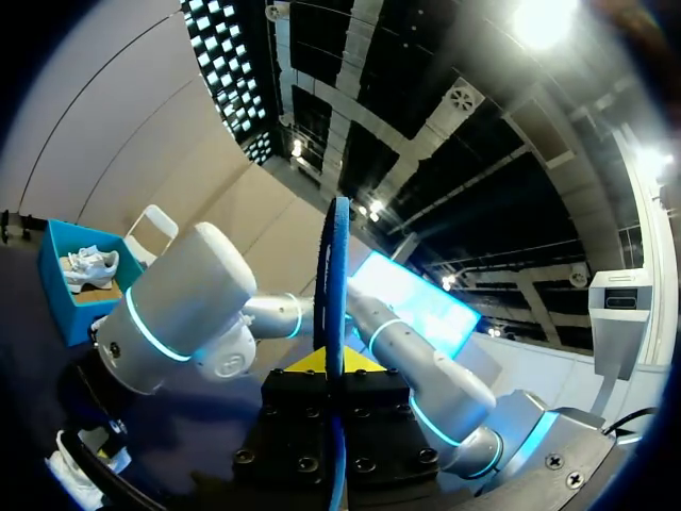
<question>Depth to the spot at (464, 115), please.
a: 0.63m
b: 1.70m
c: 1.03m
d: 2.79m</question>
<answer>d: 2.79m</answer>
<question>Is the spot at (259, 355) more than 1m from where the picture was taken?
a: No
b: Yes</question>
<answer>b: Yes</answer>
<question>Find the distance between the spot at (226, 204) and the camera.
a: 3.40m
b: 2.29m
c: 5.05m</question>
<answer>b: 2.29m</answer>
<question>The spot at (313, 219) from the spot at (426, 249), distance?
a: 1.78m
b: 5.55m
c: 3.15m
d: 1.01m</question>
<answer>b: 5.55m</answer>
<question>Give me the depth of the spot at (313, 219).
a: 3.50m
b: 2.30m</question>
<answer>b: 2.30m</answer>
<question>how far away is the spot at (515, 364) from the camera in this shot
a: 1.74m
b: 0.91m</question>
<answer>a: 1.74m</answer>
